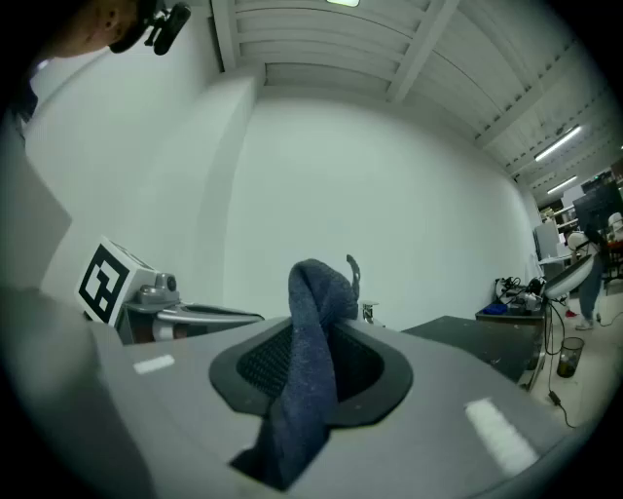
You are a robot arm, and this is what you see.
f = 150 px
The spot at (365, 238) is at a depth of 25.6 inches.
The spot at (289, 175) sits 26.6 inches from the camera.
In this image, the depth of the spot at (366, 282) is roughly 23.7 inches.
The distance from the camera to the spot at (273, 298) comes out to 21.3 inches.
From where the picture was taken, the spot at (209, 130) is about 17.9 inches away.
